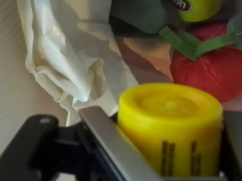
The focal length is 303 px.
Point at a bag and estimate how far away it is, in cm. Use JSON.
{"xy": [56, 13], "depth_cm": 22.9}
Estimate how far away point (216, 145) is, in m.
0.105
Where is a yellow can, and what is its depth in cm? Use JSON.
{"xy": [169, 128], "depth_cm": 10.1}
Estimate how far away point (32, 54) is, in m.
0.235
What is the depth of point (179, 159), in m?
0.102
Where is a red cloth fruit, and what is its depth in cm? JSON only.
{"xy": [217, 71], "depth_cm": 26.6}
